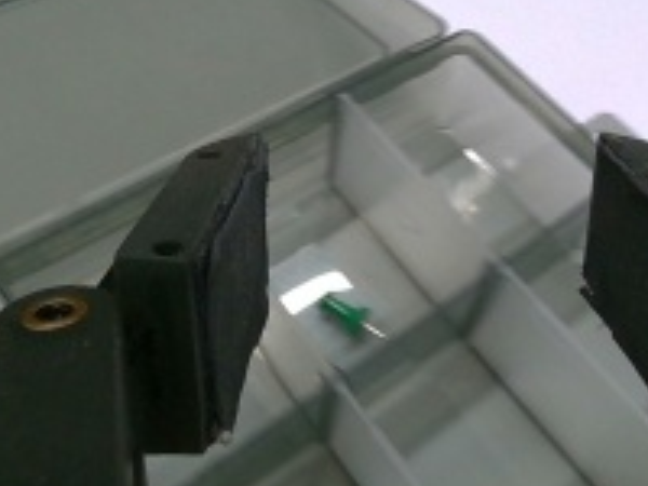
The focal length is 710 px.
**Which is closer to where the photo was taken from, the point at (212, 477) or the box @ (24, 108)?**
the point at (212, 477)

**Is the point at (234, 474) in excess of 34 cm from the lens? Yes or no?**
no

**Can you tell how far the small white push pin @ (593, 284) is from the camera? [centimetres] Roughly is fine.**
not in view

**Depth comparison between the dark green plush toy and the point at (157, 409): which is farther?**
can't see any dark green plush toy

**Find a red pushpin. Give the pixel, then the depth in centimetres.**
not found

